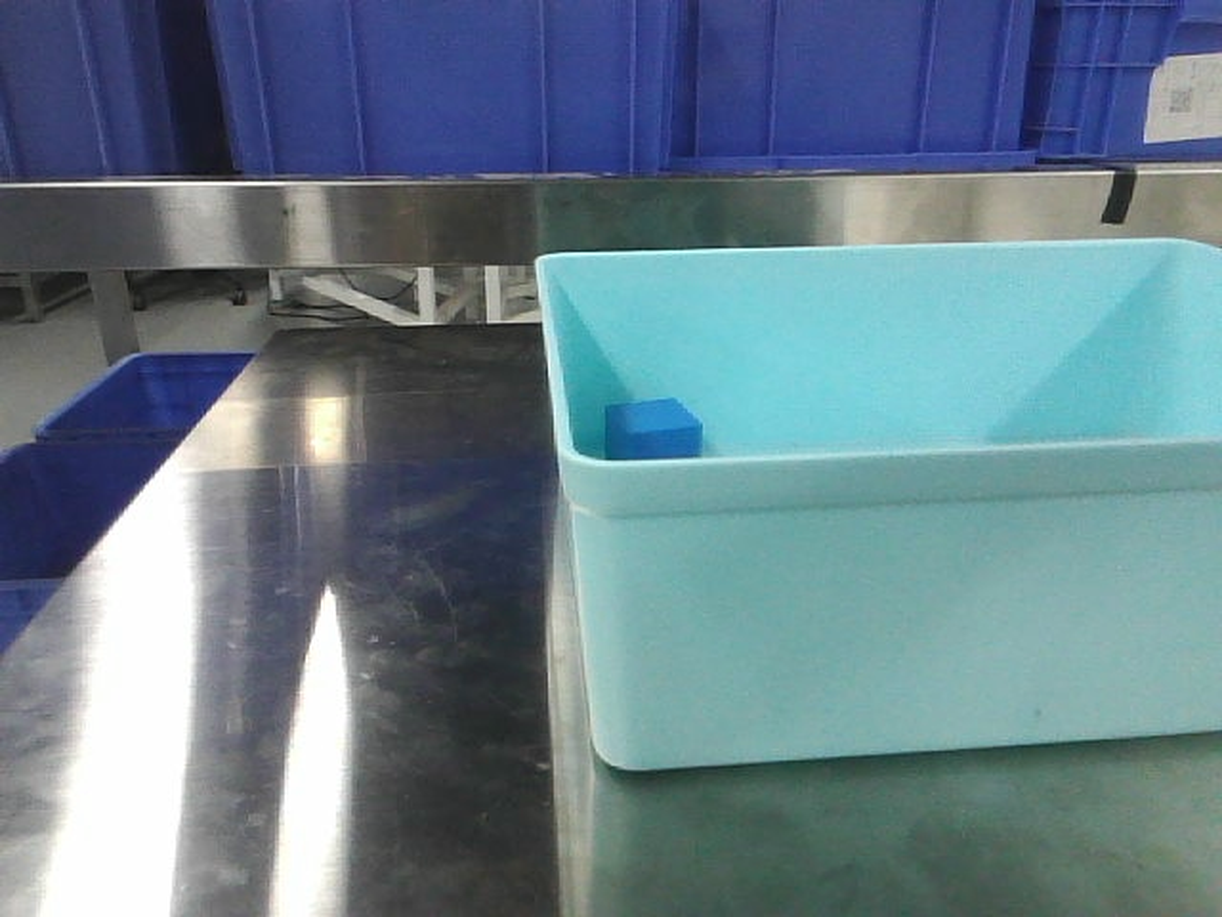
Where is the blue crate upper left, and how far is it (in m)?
(84, 83), 0.661 m
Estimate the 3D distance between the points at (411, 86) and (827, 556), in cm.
59.0
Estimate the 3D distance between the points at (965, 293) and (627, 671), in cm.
30.4
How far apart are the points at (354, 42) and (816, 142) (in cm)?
40.2
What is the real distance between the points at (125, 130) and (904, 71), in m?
0.639
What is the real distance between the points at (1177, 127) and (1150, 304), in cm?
53.4
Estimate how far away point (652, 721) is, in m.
0.259
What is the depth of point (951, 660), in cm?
26.1
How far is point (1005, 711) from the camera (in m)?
0.270
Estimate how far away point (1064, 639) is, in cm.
26.1
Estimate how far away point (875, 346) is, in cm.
46.3
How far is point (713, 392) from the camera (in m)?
0.466
